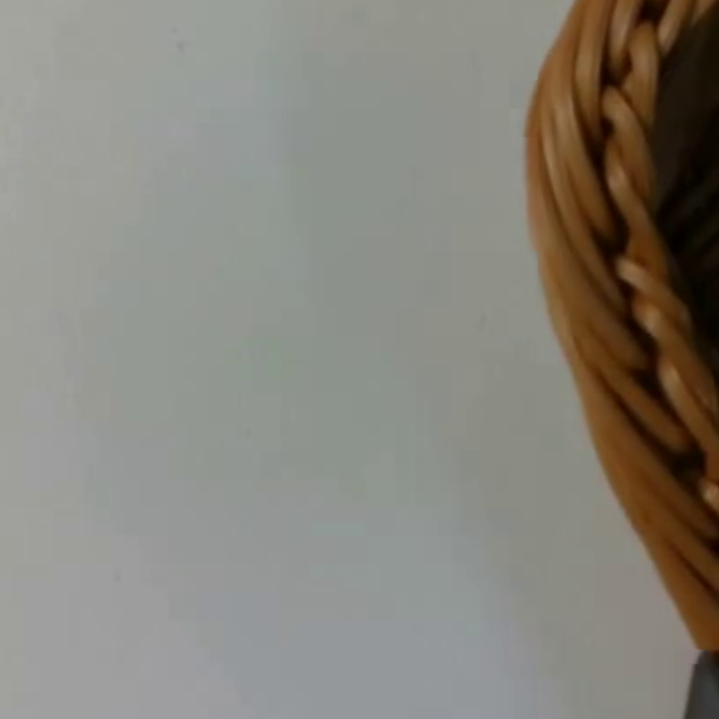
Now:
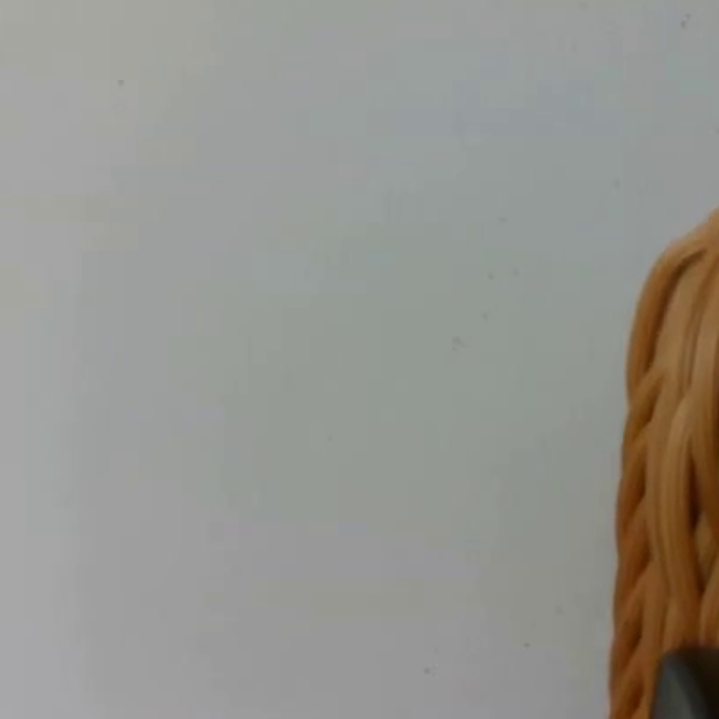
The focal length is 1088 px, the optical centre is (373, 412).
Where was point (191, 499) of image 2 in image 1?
[363, 409]
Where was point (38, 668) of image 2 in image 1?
[266, 594]
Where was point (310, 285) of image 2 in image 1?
[424, 169]
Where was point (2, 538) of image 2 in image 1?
[201, 481]
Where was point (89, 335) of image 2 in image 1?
[226, 275]
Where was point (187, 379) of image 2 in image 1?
[328, 295]
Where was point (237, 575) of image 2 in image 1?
[429, 474]
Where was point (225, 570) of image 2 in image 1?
[415, 471]
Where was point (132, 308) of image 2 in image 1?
[258, 240]
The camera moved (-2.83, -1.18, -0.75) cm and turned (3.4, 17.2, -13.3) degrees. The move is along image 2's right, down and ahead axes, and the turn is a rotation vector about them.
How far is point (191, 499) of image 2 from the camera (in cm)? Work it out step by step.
In image 1: (363, 409)
Lens distortion: small
Without the rotation = (363, 409) rotated by (-3.4, -17.2, 13.3) degrees = (21, 433)
Shift in x = 21 - 191 = -170 px
Pixels from centre = 21 - 373 = -352 px
Depth = (focal length * move right - pixels from centre * move ahead) / shift = (1088 * (-2.83) - (-352) * (-0.75)) / (-170) = (-3079.04 - 264) / (-170) = -3343.04 / (-170) = 19.7 cm
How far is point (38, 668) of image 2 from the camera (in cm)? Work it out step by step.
In image 1: (266, 594)
Lens distortion: small
Without the rotation = (266, 594) rotated by (-3.4, -17.2, 13.3) degrees = (-138, 607)
Shift in x = -138 - 38 = -176 px
Pixels from centre = -138 - 373 = -511 px
Depth = (focal length * move right - pixels from centre * move ahead) / shift = (1088 * (-2.83) - (-511) * (-0.75)) / (-176) = (-3079.04 - 383.25) / (-176) = -3462.29 / (-176) = 19.7 cm
